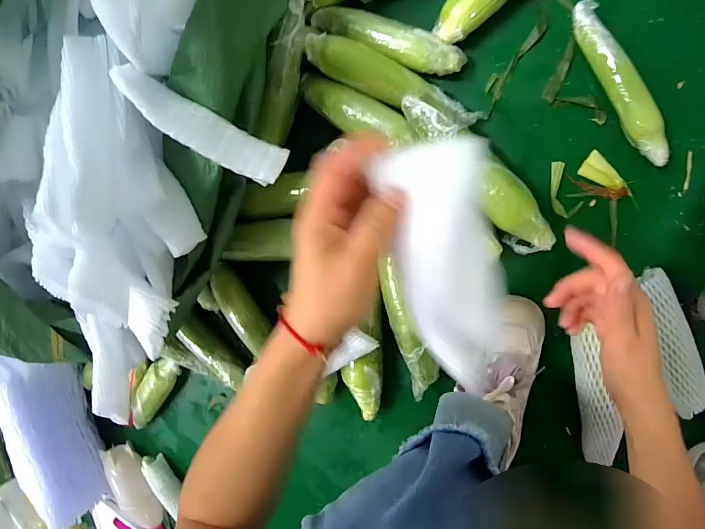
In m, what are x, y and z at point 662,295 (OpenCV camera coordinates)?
(0.363, 0.043, 0.415)

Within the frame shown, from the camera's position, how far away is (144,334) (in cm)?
39.0

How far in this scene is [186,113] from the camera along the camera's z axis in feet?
1.29

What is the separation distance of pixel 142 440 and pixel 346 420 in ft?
1.68

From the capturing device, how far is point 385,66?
479 mm

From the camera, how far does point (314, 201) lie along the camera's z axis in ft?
0.89

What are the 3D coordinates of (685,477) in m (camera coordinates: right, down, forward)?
(0.237, 0.170, 0.223)

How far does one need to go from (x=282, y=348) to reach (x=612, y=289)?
0.719ft

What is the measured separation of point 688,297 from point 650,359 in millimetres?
308

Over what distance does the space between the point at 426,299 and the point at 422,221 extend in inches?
2.32

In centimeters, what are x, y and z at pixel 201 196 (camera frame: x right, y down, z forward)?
(-17.0, -7.1, 45.5)

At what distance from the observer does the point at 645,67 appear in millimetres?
424

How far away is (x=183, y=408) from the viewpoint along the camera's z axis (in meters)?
0.75

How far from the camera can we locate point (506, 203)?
0.46 metres

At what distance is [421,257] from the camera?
0.923 feet

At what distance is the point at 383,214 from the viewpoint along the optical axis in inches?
10.55

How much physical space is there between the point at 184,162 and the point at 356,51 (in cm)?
24.1

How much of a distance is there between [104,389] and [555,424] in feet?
1.82
